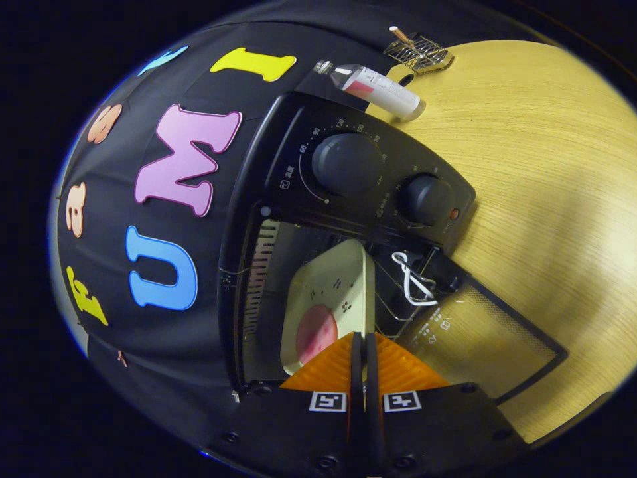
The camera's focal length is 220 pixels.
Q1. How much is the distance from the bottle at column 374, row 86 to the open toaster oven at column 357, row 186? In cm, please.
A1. 27.2

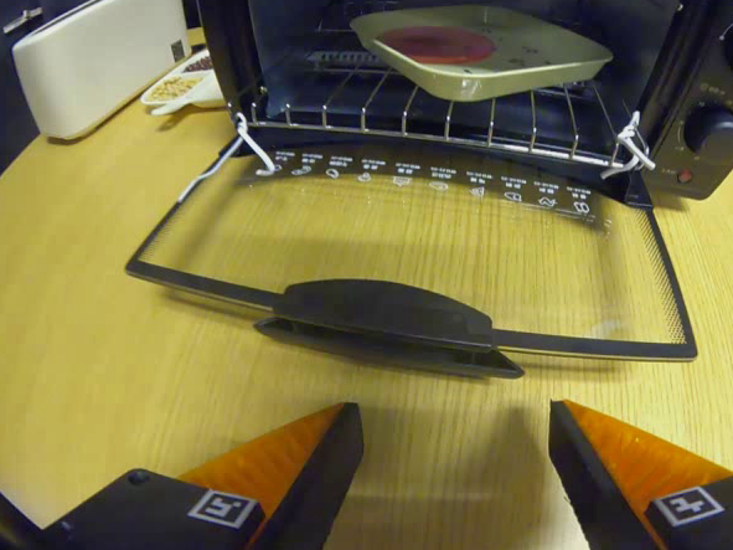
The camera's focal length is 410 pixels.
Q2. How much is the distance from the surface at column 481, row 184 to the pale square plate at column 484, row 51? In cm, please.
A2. 9.3

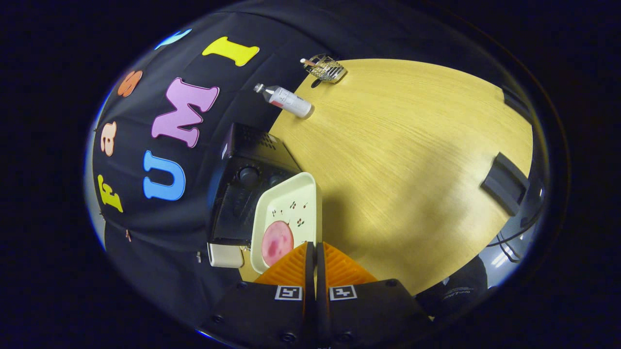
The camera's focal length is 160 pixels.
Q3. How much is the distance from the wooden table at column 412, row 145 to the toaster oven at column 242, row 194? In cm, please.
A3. 33.5

